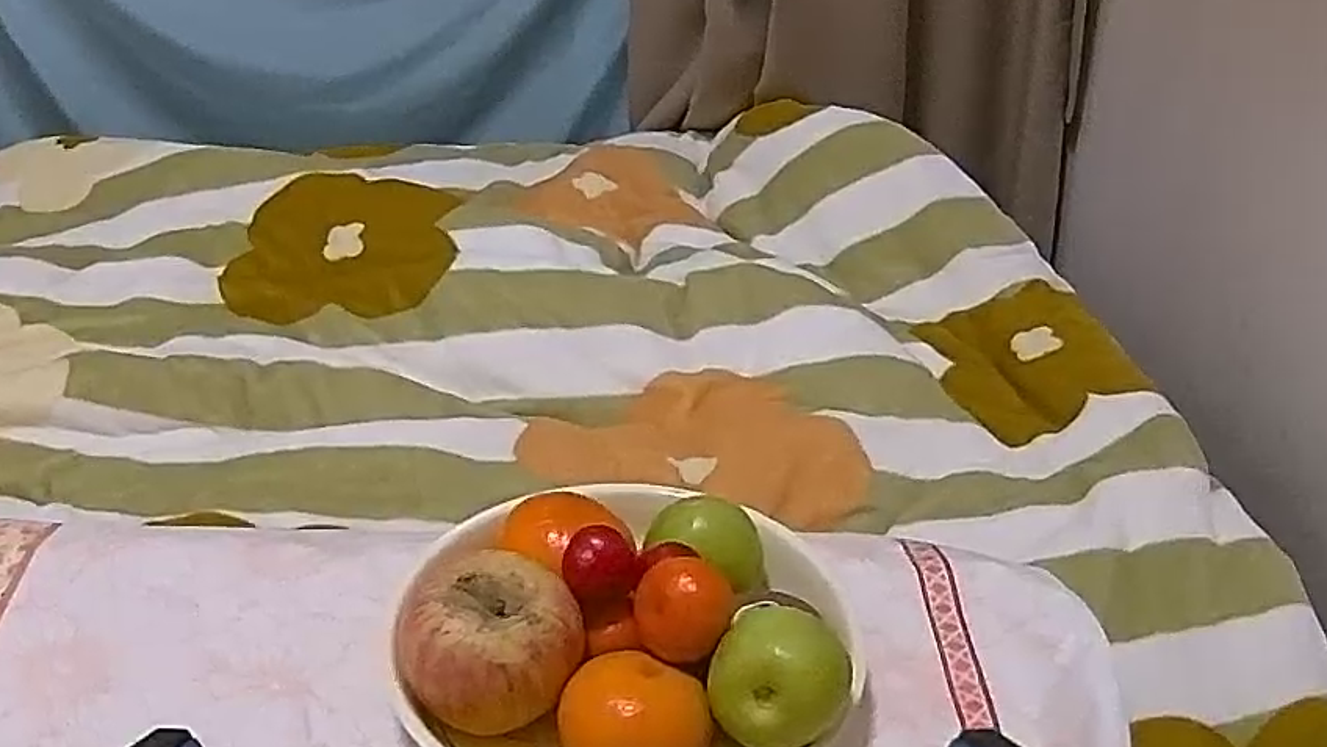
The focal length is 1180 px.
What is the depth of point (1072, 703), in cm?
46.4
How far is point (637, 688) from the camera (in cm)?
42.8
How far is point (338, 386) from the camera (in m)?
1.018
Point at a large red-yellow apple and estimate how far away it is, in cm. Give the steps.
Location: (492, 628)
Opposite edges: (438, 719), (533, 563)
Size in pixels = √((533 - 438)² + (719 - 563)²) = 183 px
True size ≈ 7.1 cm
Distance from the camera = focal length × true size / size in pixels = 1180 × 7.1 / 183 = 45.8 cm
